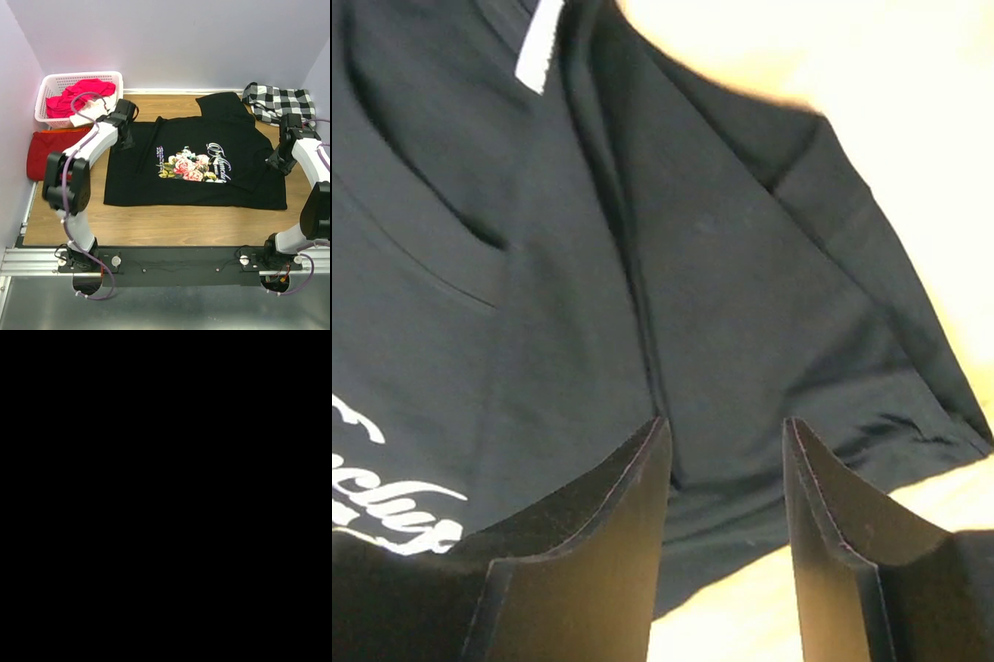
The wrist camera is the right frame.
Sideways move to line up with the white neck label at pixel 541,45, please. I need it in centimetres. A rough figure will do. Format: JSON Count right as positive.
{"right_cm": -6}
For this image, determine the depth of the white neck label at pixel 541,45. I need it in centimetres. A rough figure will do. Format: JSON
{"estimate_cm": 17}
